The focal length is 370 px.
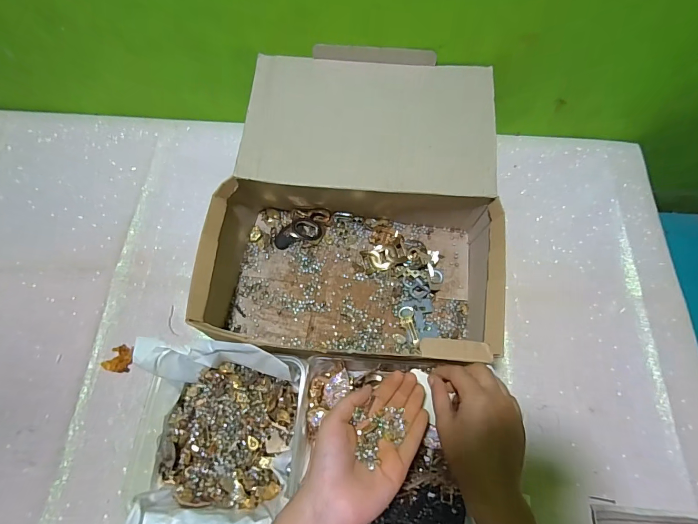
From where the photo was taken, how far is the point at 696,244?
678 mm

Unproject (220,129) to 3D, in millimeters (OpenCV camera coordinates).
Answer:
(-214, -222, 617)

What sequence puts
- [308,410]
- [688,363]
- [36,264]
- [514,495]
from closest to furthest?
1. [514,495]
2. [308,410]
3. [688,363]
4. [36,264]

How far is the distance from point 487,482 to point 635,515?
0.784 ft

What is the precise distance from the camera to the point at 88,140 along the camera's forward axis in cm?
60.0

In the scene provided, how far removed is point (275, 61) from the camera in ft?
1.62

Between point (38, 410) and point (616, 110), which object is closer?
point (38, 410)

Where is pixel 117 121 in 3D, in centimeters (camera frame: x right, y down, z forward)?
(-38.0, -23.0, 60.9)

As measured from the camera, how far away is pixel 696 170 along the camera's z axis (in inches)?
25.17

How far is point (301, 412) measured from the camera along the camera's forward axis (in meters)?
0.38

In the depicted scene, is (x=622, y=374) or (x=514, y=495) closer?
(x=514, y=495)

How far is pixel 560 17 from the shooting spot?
1.387 feet

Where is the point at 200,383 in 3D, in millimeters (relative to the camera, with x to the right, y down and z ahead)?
(-169, 138, 423)

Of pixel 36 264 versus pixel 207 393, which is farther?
pixel 36 264

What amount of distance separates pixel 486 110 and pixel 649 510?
0.49 meters

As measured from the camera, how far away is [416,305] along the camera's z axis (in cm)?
48.1

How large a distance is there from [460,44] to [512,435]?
0.45 metres

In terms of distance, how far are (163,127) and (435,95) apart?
43.7 cm

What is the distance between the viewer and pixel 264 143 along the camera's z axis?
0.46 metres

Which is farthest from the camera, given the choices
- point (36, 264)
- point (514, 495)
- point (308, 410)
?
point (36, 264)

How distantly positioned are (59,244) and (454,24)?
607 millimetres

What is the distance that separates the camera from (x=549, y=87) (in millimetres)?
505

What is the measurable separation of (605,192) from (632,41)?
0.20 metres
